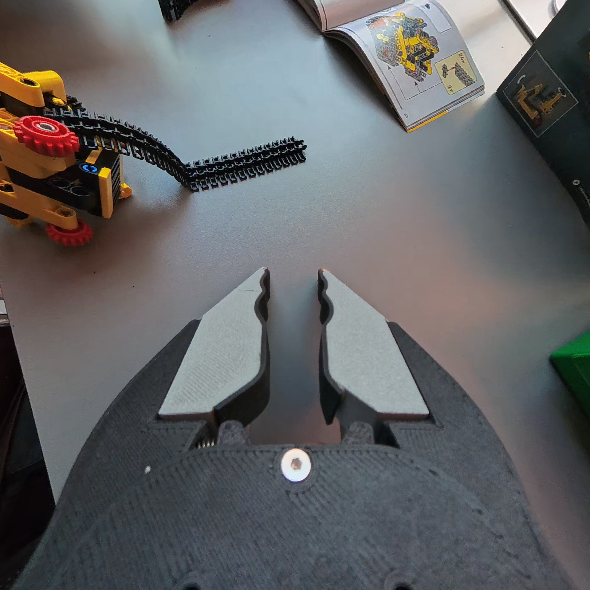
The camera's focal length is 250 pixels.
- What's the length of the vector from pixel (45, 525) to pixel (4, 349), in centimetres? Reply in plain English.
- The distance separating pixel (45, 525) and pixel (4, 349) is roughly 16.9cm.
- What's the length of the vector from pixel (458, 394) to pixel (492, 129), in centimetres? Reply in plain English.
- The distance separating pixel (458, 394) and pixel (492, 129) is roughly 25.8cm.
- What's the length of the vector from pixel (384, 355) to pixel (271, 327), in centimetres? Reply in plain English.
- The distance separating pixel (384, 355) and pixel (271, 327) is roughly 8.0cm.
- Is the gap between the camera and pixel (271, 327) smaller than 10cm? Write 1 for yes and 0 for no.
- 0
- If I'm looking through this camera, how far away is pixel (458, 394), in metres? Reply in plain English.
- Pixel (458, 394) sits 0.068m from the camera.
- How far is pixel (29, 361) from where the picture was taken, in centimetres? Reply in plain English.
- Relative to the camera, pixel (29, 361) sits at a depth of 12.6cm.
